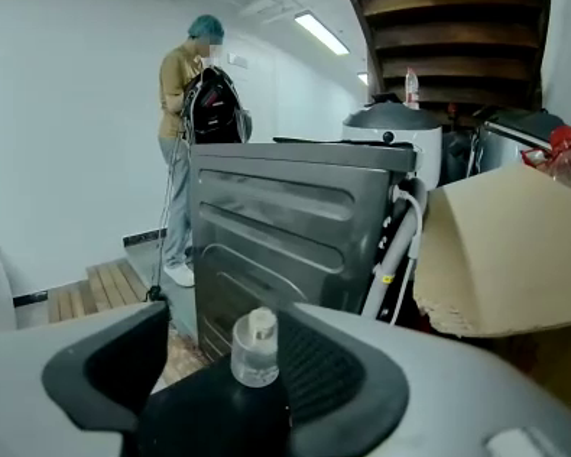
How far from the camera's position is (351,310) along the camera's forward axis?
38.5cm

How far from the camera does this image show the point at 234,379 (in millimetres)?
279

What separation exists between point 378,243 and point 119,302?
1429 mm

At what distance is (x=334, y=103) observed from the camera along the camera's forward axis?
4.135 meters

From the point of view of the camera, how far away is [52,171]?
0.909 meters

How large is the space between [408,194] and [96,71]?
1.942 meters

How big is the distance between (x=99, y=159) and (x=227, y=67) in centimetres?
166.6

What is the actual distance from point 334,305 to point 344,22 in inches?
142.16

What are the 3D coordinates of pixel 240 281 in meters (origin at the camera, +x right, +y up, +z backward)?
(-0.108, -0.134, -0.543)

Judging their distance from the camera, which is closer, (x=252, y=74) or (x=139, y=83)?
(x=139, y=83)

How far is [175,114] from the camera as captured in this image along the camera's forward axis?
3.162 feet

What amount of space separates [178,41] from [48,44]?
1.128m

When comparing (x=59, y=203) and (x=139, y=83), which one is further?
(x=139, y=83)

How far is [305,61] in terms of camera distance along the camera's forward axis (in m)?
3.058

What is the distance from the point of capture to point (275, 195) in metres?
0.418

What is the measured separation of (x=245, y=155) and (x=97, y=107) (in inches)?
61.24

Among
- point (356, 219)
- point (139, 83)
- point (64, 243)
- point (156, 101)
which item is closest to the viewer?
point (356, 219)

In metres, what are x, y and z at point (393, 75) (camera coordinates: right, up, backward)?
(1.001, 1.219, -1.589)

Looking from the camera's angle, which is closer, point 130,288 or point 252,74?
point 130,288

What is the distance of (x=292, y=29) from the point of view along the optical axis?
8.590 feet

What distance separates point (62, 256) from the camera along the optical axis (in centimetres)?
111.3

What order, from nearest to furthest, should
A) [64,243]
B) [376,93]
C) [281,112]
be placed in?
[64,243], [376,93], [281,112]

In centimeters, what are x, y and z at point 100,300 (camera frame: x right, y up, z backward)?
(-111.1, -51.0, -104.2)
